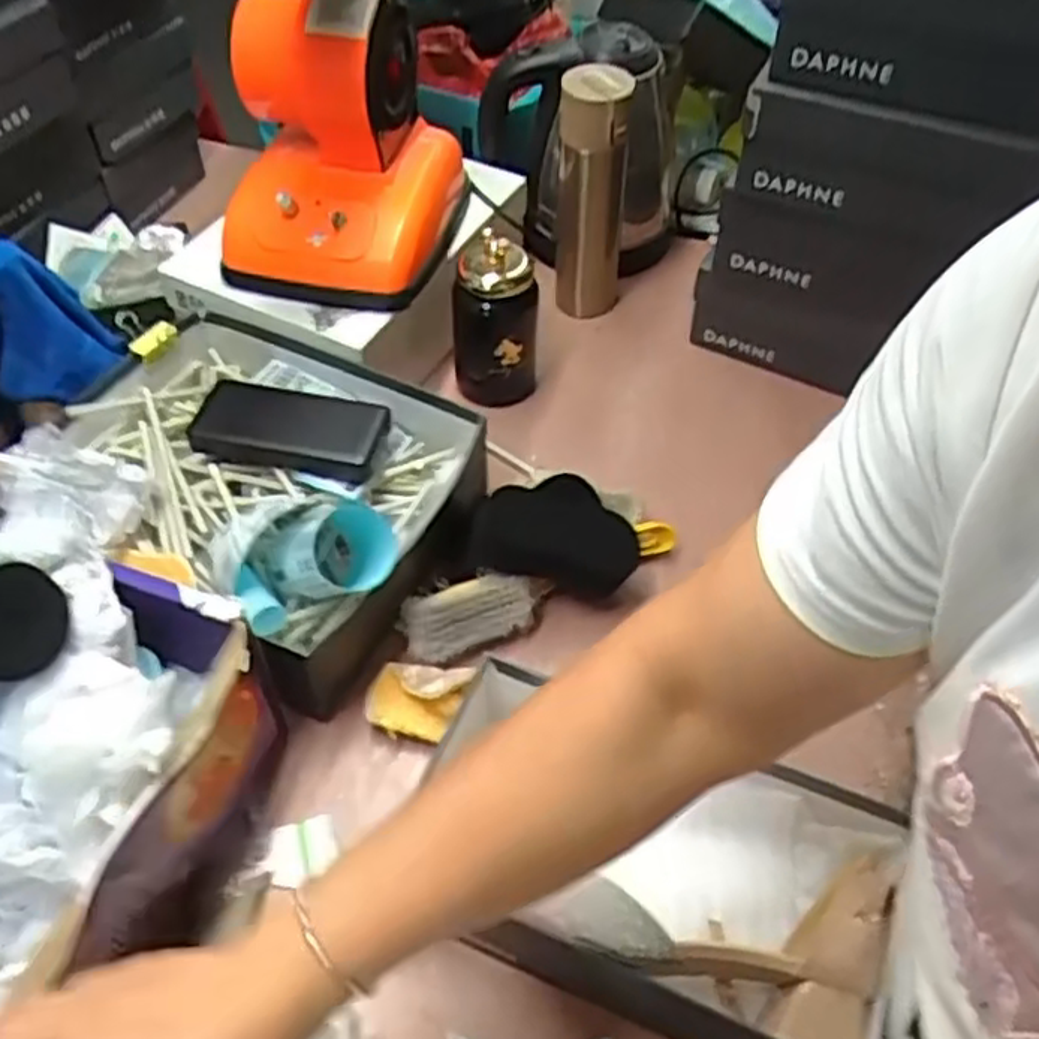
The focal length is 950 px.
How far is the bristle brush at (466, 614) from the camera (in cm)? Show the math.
Opposite edges: (403, 634), (551, 586)
Physical size across the line of sight ≈ 12.1 cm
Size in pixels = sqrt((551 - 403)^2 + (634 - 586)^2) = 156 px
Distance = focal length * physical size / size in pixels = 950 * 12.1 / 156 = 73.7 cm
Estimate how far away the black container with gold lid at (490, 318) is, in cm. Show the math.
Opposite edges: (492, 230), (492, 407)
Physical size across the line of sight ≈ 16.4 cm
Size in pixels = 407 - 230 = 177 px
Distance = focal length * physical size / size in pixels = 950 * 16.4 / 177 = 88.0 cm
